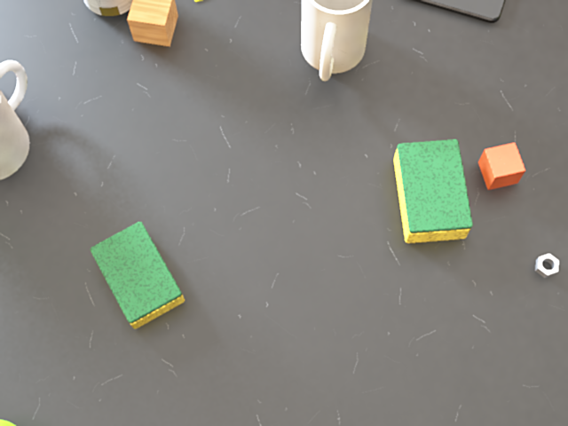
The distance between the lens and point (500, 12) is 94cm.
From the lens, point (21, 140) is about 87cm away.
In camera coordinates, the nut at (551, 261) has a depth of 84cm.
